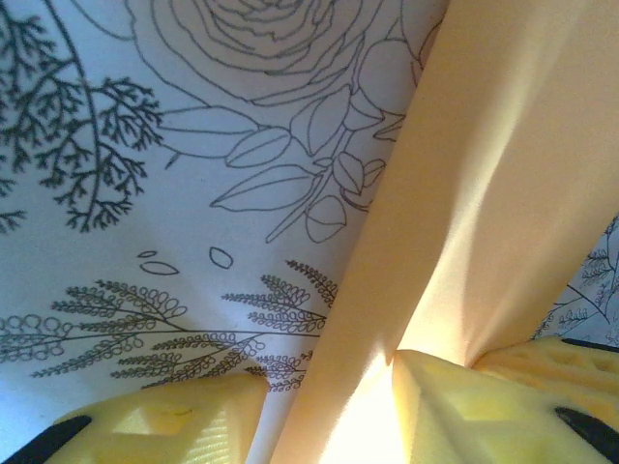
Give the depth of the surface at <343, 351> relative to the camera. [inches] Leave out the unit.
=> 3.5
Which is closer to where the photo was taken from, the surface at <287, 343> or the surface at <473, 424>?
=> surface at <473, 424>
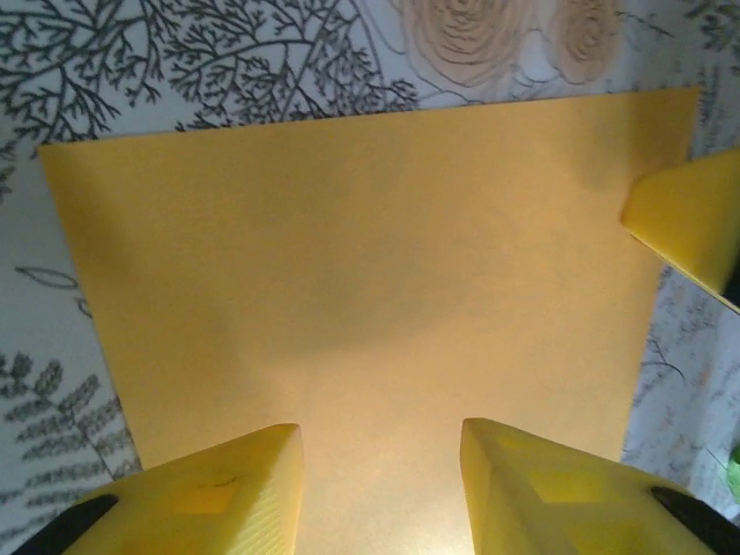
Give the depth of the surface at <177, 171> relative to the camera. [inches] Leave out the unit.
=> 2.9
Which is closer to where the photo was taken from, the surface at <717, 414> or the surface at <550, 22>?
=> surface at <550, 22>
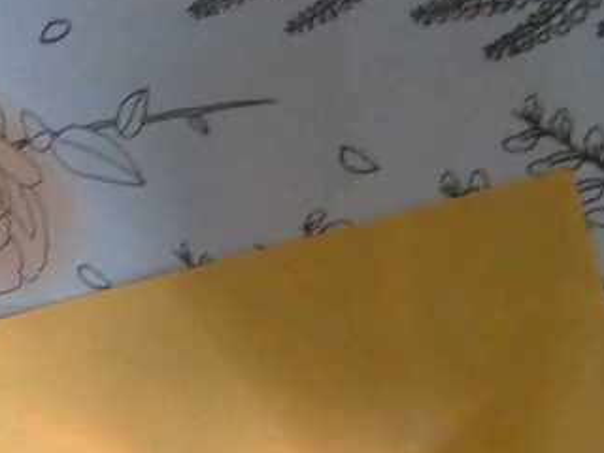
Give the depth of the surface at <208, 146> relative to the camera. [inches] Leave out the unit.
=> 3.1
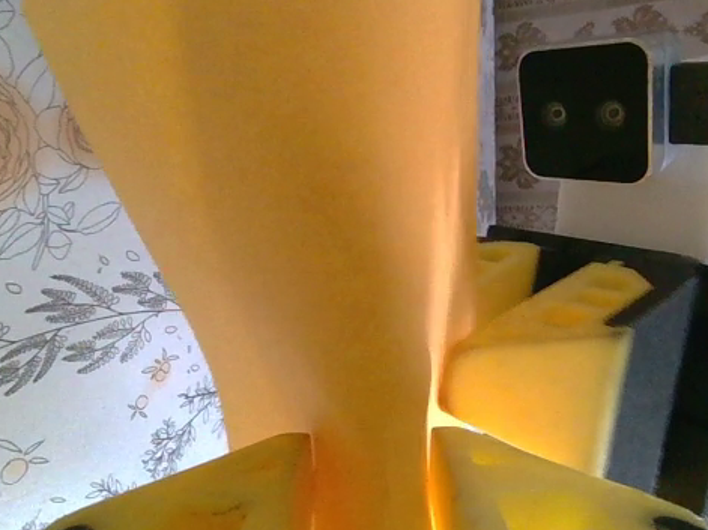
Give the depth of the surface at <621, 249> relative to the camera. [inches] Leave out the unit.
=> 6.5
